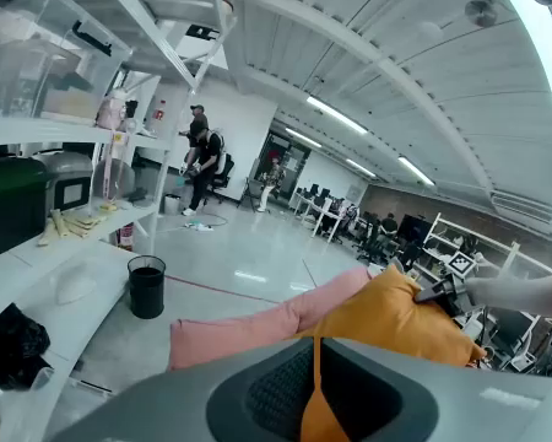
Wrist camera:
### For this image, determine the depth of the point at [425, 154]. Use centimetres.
302.4 centimetres

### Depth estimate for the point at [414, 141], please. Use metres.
2.910 metres

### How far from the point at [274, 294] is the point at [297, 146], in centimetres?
453.1 centimetres

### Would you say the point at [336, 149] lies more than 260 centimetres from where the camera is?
yes

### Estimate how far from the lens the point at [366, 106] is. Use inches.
110.3 inches

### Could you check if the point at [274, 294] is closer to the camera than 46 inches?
no

